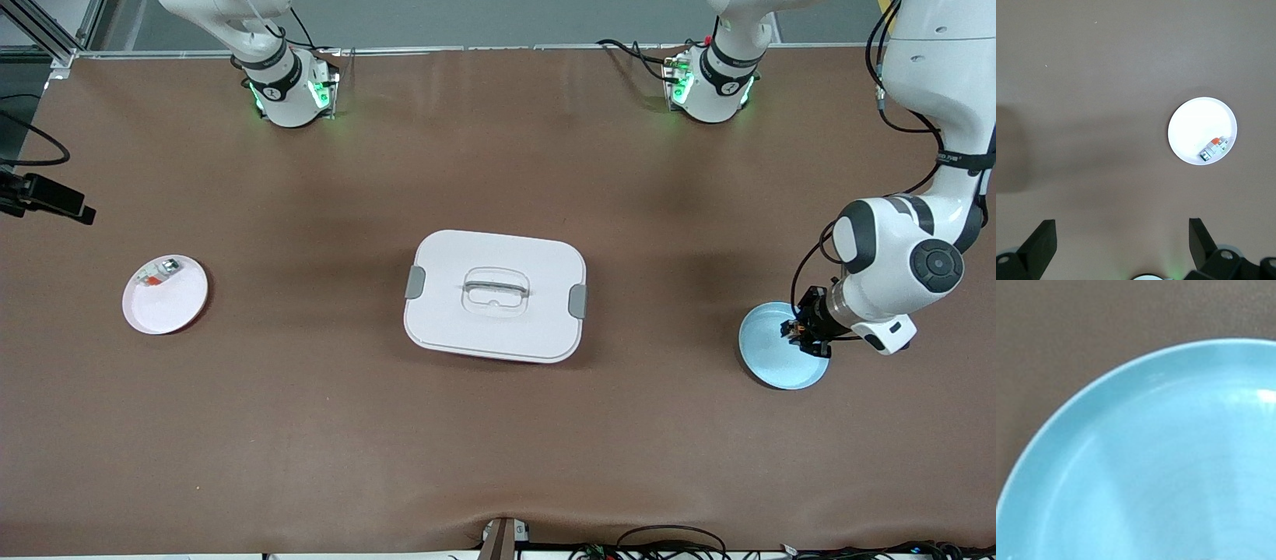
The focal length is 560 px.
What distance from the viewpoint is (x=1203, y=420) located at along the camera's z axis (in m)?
0.209

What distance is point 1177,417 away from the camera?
211mm

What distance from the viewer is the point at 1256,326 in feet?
0.689

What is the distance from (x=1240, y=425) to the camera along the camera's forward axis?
207mm

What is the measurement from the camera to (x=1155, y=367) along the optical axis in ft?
0.666

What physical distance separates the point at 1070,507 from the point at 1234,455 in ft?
0.216

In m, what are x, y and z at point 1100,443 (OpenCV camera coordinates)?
(-0.012, 0.009, 0.215)

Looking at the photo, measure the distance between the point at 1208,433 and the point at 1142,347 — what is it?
41mm

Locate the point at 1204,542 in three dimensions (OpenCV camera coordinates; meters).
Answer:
(0.026, 0.047, 0.211)

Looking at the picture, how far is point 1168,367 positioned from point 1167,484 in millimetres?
44

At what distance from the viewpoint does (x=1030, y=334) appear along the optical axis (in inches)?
8.87

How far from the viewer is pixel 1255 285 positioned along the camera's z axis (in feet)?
0.687

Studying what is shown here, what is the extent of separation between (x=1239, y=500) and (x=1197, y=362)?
54mm

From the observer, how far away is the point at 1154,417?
0.212 metres

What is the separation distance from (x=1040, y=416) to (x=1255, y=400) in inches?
3.25

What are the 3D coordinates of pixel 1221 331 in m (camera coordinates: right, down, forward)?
(0.033, -0.033, 0.212)

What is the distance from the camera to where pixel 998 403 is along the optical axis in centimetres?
22.8

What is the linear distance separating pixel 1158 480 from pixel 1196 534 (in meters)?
0.025
